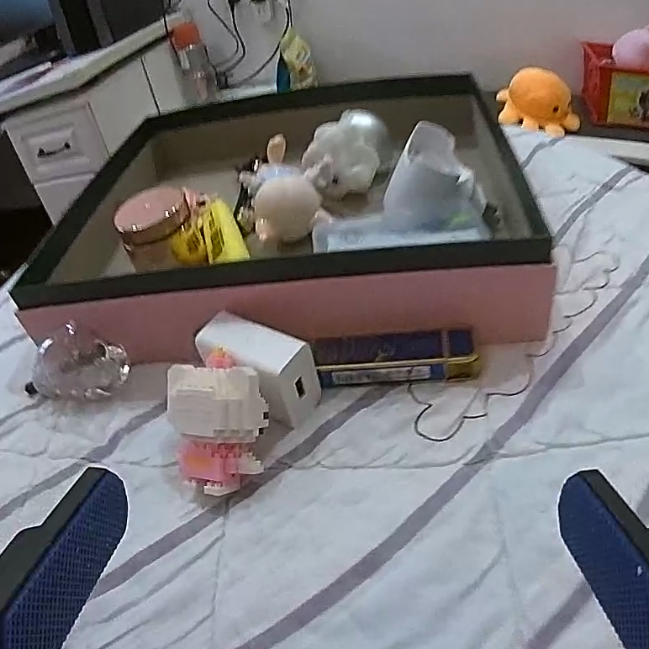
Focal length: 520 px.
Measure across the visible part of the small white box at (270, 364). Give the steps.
True size ~ 6.1 cm
Opposite edges: (214, 317), (317, 403)
Size in pixels = sqrt((317 - 214)**2 + (403 - 317)**2) = 134 px
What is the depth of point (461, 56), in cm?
123.8
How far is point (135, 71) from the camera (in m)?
1.12
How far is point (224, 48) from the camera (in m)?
1.34
